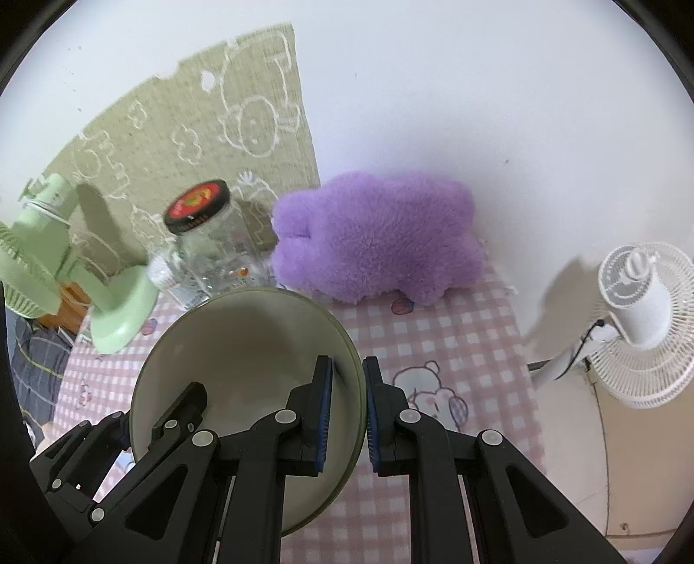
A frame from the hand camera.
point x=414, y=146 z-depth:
25 centimetres.
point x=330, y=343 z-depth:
12 centimetres.
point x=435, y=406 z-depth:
21 centimetres.
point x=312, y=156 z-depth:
26 centimetres.
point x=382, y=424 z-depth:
8 centimetres.
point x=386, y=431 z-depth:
7 centimetres.
